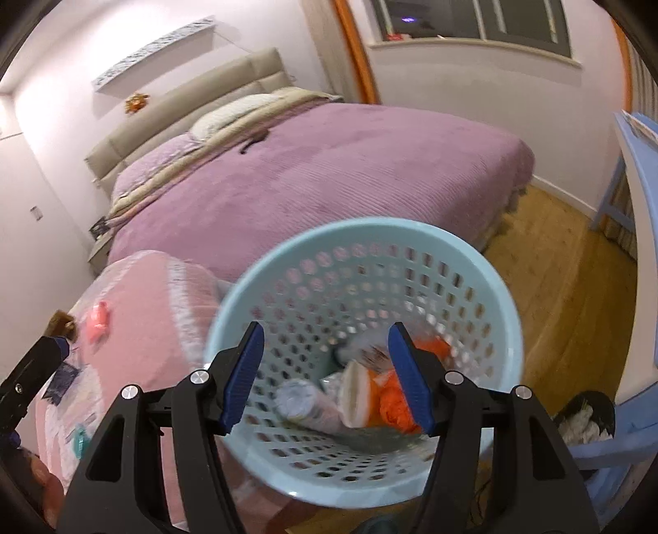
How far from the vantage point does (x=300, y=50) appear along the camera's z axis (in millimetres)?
1773

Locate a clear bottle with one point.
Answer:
[304, 405]

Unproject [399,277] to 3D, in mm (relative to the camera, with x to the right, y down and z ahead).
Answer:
(84, 12, 297)

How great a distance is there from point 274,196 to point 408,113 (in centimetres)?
77.6

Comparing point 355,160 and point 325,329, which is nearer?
point 325,329

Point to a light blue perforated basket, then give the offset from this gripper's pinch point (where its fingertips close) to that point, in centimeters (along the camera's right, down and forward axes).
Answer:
[371, 238], offset (4.5, -6.8, 14.4)

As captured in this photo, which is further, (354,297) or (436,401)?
(354,297)

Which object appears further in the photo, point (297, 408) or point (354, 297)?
point (354, 297)

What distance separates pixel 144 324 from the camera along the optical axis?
0.230 metres

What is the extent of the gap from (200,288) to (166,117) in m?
2.020

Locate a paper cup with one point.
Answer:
[355,394]

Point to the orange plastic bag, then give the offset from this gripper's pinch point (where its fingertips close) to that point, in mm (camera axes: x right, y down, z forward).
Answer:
[395, 406], offset (71, 114, 107)

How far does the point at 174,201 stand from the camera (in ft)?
3.464

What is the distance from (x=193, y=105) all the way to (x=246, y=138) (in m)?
0.762

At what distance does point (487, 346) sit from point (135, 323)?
0.372 metres

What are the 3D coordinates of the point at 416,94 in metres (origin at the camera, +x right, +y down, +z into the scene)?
(0.670, -1.326, 1.526)

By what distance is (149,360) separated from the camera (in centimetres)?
19.6

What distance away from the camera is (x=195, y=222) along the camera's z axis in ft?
2.607

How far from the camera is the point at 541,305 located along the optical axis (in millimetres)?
724

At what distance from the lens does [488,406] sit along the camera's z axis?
64 mm

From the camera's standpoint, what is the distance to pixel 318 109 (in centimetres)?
143.4
